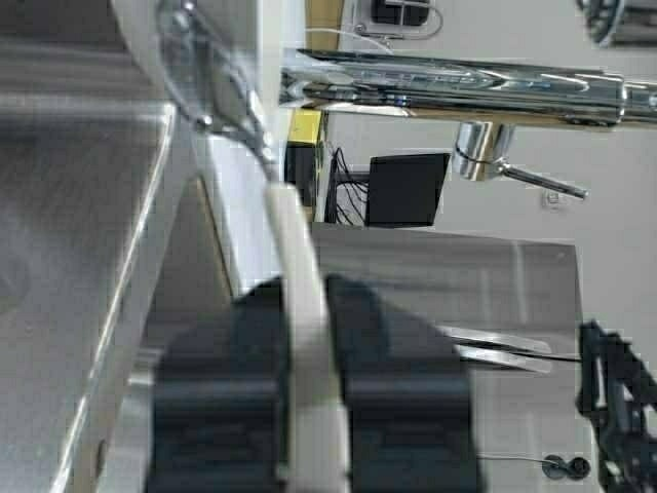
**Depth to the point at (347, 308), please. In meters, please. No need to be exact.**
0.11 m

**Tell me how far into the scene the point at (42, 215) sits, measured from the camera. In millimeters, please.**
383 mm

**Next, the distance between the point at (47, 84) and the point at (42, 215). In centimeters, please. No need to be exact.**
9 cm

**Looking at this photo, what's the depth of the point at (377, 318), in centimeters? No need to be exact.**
11 cm

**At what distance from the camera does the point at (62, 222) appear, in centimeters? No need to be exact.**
38 cm

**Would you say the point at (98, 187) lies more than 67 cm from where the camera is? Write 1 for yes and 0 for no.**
0

